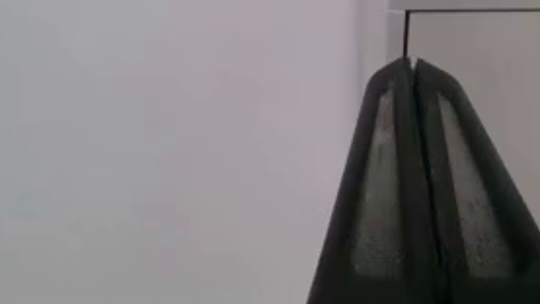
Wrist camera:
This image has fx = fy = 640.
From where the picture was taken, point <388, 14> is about 25.8 centimeters away.
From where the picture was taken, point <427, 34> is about 26.1 centimeters away.
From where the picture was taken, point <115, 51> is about 55.3 centimeters away.
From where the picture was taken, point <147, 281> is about 74.2 centimeters away.
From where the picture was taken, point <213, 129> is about 59.7 centimeters away.
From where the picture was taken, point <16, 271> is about 74.0 centimeters away.
